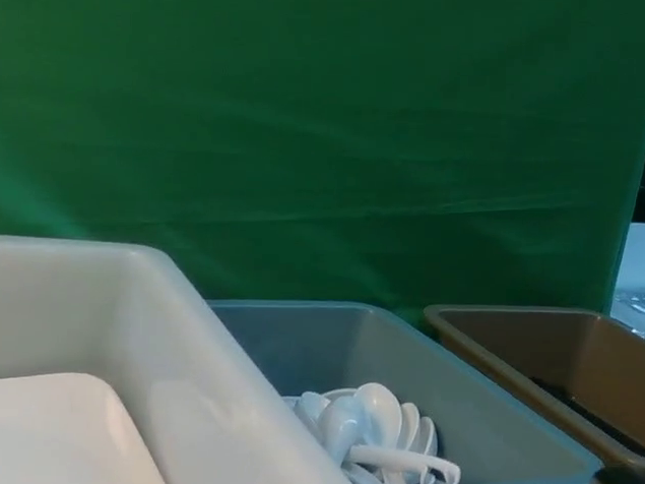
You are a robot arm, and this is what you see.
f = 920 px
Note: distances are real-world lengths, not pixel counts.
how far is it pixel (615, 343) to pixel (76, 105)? 56.8cm
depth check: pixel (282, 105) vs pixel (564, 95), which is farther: pixel (564, 95)
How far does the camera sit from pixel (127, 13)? 63.6cm
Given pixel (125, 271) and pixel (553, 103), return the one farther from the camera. pixel (553, 103)
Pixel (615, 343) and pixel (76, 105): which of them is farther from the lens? pixel (615, 343)
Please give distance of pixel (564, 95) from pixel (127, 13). 40.7cm
